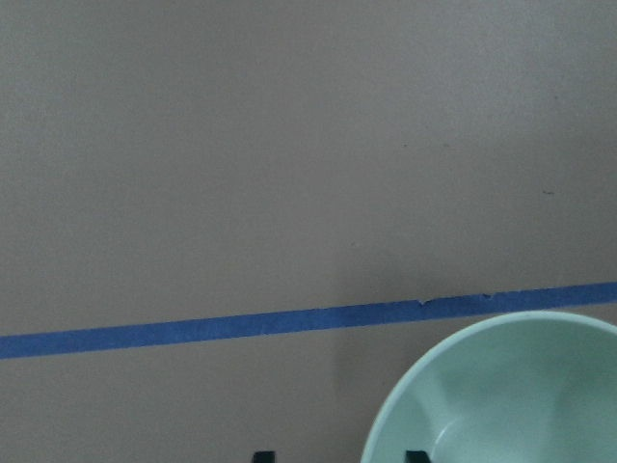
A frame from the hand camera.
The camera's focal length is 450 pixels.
Query: Guess how far the surface at (30,394) is from the lens. [m] A rough figure will do.
Result: 0.19 m
Query: how far the surface at (568,35) from the surface at (480,76)
[m] A rough figure will do.
Result: 0.06 m
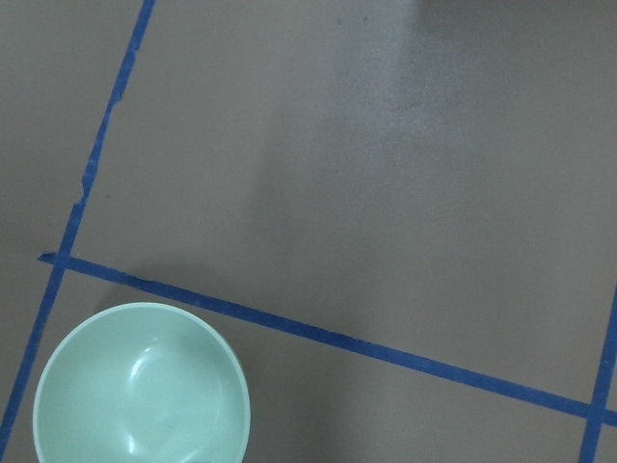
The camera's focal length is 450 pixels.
Query: Guess how far the surface at (122,62) is from the lens. [m] A rough figure will do.
Result: 0.35 m
Query: how far the surface at (488,253) from the surface at (589,447)
[m] A rough figure will do.
Result: 0.15 m
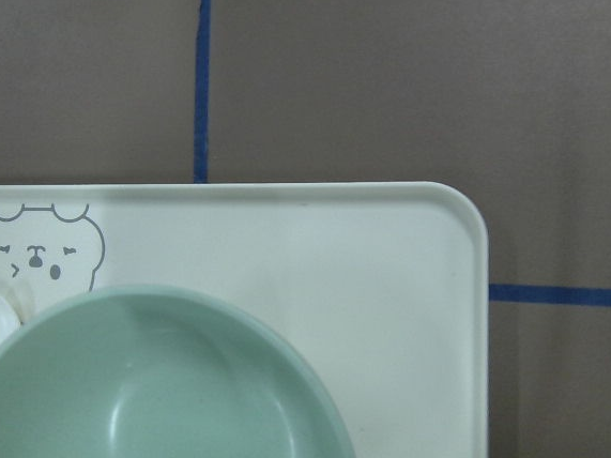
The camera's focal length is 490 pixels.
Query: Guess how far the surface at (489,364) is from the lens. [m] A rough figure will do.
Result: 0.28 m
Query: how far the surface at (568,9) from the surface at (582,403)
[m] A rough figure will do.
Result: 0.22 m
